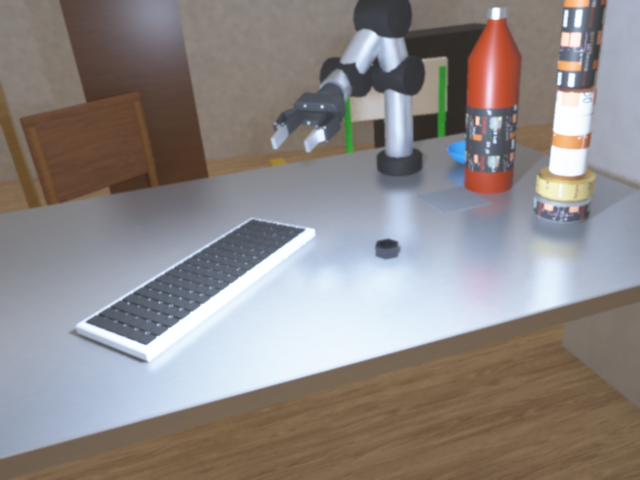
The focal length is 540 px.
The photo places the can at column 561, row 210 at a depth of 84.3 cm.
The camera sees the nut at column 386, row 249 at a depth of 79.0 cm.
The bottle at column 492, row 107 has a depth from the camera of 92.6 cm.
Looking at the surface at column 576, row 187 and the surface at column 404, row 171, the one further back is the surface at column 404, row 171.
Looking through the camera, the surface at column 513, row 311 is about 65.2 cm away.
Of the surface at column 198, row 352 and the surface at column 589, row 16, the camera is farther from the surface at column 589, row 16.
From the viewpoint of this photo, the surface at column 182, row 281 is 75.4 cm away.
The surface at column 418, row 133 sits 325.0 cm from the camera.
